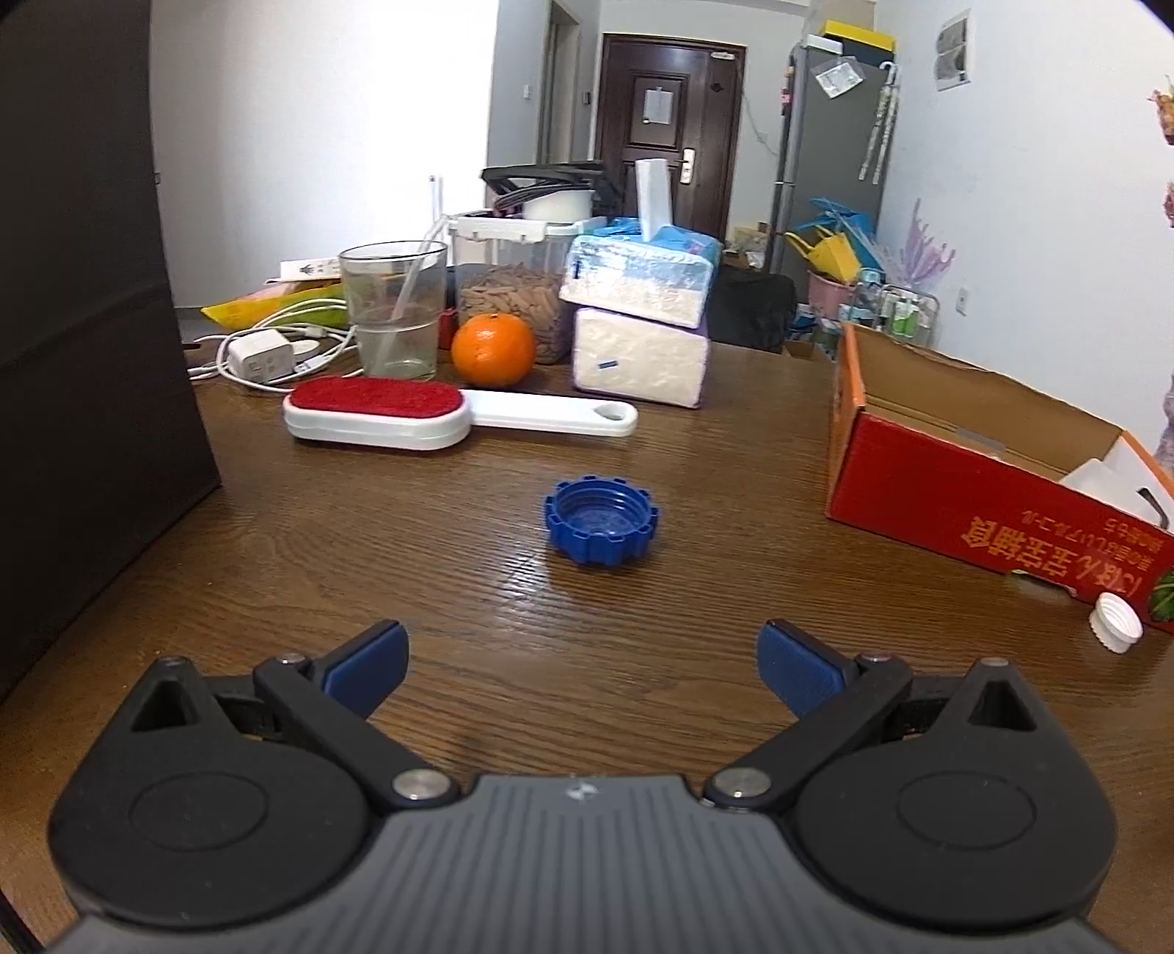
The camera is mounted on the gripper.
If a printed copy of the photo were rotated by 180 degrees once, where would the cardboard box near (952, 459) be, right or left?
Left
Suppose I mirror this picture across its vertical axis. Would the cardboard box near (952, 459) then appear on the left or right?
Left
